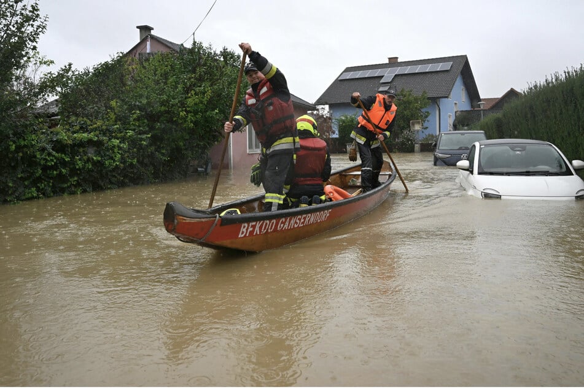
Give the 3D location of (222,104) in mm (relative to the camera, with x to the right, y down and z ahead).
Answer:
(-2089, -2708, 16406)

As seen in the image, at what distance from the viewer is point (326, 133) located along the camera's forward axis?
38.7 metres

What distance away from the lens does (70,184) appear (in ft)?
41.5

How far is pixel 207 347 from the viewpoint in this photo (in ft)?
11.4

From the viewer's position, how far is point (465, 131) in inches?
787

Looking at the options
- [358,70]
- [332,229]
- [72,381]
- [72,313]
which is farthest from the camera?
[358,70]

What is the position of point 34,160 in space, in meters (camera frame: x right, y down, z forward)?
(-5.51, -0.73, 11.66)

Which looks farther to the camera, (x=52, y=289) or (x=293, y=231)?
(x=293, y=231)

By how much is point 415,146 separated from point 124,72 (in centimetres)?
2300

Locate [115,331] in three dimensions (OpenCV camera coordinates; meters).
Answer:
(-1.22, 0.95, 3.78)

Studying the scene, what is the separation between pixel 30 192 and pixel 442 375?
427 inches

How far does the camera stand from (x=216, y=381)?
3.01 meters

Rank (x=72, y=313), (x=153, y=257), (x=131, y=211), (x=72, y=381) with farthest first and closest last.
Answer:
(x=131, y=211)
(x=153, y=257)
(x=72, y=313)
(x=72, y=381)

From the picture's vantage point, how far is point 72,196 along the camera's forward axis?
12.4 meters

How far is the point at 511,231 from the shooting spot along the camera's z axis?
691 cm

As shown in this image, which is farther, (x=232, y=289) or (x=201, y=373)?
(x=232, y=289)

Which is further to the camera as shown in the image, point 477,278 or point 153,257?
point 153,257

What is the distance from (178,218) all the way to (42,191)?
8.45 m

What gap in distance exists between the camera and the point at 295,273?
5242 millimetres

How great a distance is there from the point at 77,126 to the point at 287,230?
28.2 feet

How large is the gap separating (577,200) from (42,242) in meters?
7.86

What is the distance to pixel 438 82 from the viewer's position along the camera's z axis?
40562mm

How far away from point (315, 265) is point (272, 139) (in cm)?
180
